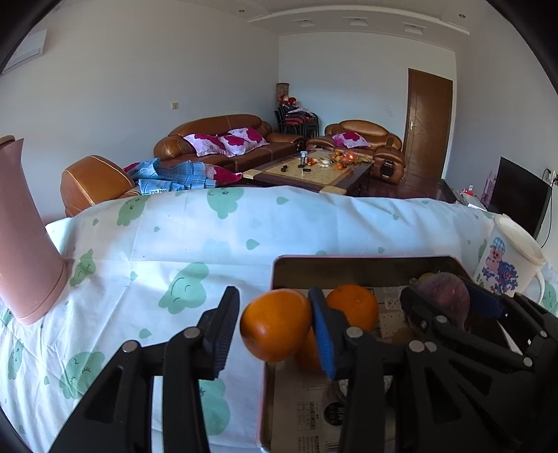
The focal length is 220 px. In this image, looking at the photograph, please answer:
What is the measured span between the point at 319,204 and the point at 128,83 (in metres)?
2.664

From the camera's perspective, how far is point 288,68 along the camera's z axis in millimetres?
3367

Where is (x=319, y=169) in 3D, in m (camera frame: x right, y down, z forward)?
(0.372, -0.557, 1.626)

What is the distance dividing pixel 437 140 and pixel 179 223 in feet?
14.513

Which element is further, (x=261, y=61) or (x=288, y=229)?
(x=261, y=61)

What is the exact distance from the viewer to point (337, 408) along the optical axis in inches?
4.25

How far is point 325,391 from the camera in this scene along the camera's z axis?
121 mm

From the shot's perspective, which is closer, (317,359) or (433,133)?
(317,359)

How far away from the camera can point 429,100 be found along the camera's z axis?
2.447 m

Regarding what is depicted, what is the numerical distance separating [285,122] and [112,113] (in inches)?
114.42

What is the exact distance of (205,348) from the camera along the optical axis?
0.226 feet

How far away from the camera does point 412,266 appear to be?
18.0 cm

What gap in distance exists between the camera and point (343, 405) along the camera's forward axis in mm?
109

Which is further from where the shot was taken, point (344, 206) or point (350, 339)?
point (344, 206)

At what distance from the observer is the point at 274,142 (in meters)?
3.011

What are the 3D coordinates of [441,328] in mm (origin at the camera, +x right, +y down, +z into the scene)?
(83, 44, 73)

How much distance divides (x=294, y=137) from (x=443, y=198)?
2669 mm
